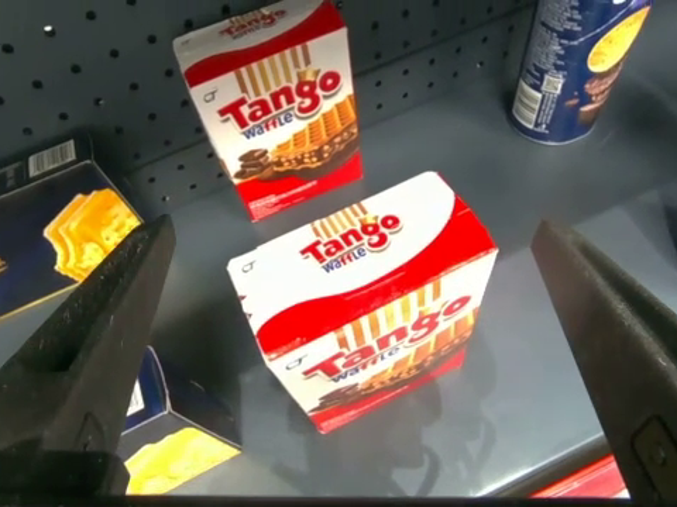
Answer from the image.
Prompt: How far from the camera would you say the red-and-white cardboard wafer box at (368, 304) is?
A. 61.4 centimetres
B. 9.1 centimetres
C. 32.5 centimetres
D. 17.2 centimetres
Response: D. 17.2 centimetres

Prompt: What distance separates the spot at pixel (600, 286) from the camera?
A. 35.4 centimetres
B. 18.8 centimetres
C. 10.0 centimetres
D. 66.7 centimetres
Response: C. 10.0 centimetres

Prompt: How much is the distance from the spot at pixel (162, 180) to the red-and-white cardboard wafer box at (368, 304)?
A. 10.1 centimetres
B. 16.2 centimetres
C. 25.9 centimetres
D. 41.6 centimetres
Response: C. 25.9 centimetres

Prompt: Checking: how far is the spot at pixel (44, 133) from the spot at pixel (143, 24)?
A. 18.6 centimetres
B. 5.2 centimetres
C. 2.7 centimetres
D. 9.8 centimetres
Response: D. 9.8 centimetres

Prompt: Given 11 centimetres, is the spot at pixel (261, 306) nearer the camera than that?
A. No
B. Yes
Response: A. No

Prompt: How far back from the lens is the spot at pixel (143, 24)?
A. 13.0 centimetres
B. 6.2 centimetres
C. 27.4 centimetres
Response: C. 27.4 centimetres

